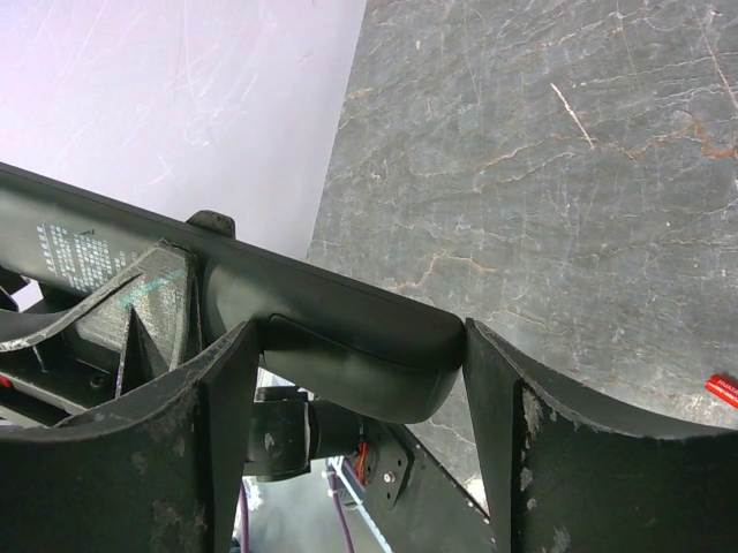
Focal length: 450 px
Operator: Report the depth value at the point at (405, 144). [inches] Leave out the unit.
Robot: 19.4
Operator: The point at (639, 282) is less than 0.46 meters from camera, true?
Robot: yes
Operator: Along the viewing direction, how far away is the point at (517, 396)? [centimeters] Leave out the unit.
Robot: 9.3
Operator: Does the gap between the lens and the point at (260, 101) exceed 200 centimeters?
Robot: no
